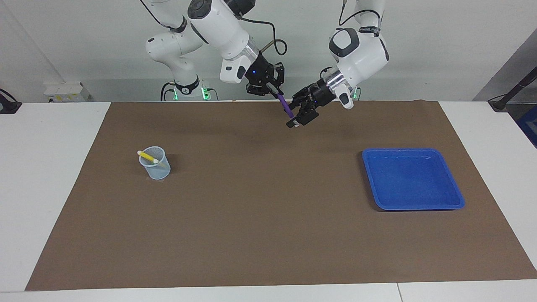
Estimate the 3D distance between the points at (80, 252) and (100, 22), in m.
1.353
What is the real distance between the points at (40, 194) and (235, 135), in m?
0.751
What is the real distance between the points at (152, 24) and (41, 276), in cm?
138.1
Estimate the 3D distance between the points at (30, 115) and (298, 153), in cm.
120.8
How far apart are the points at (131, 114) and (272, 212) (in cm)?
79.4
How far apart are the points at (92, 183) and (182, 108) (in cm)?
47.4
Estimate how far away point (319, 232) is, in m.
0.885
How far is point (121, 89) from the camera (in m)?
1.936
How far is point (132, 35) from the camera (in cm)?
159.4
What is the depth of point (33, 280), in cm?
78.2
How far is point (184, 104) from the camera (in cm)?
122.4
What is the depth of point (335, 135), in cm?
113.3
